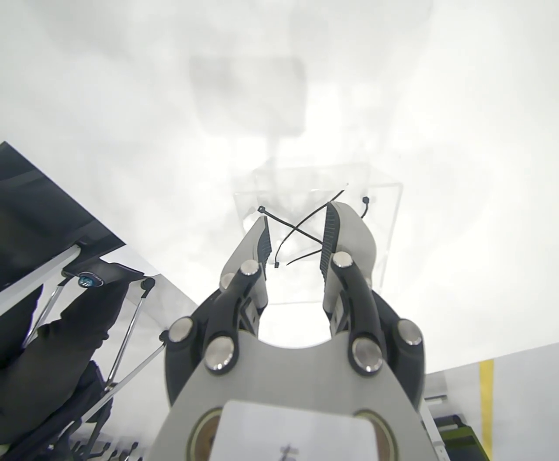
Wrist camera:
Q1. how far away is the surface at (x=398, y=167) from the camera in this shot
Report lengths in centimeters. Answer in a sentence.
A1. The camera is separated from the surface at (x=398, y=167) by 14.3 centimeters.

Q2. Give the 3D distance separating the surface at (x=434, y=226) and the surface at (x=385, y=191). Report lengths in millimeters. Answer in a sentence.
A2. From the surface at (x=434, y=226) to the surface at (x=385, y=191) it is 57 millimeters.

